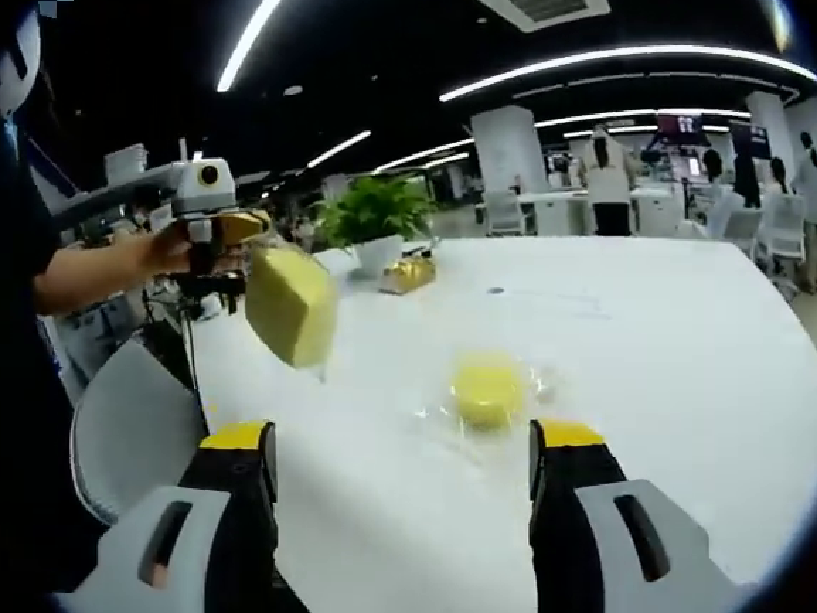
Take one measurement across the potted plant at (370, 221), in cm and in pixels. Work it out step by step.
Real size ≈ 28.7 cm
Opposite edges: (342, 248), (408, 188)
Apparent size = √((408 − 342)² + (248 − 188)²) = 89 px
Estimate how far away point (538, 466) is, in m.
0.073
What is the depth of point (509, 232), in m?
3.290
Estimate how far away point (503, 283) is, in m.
0.665
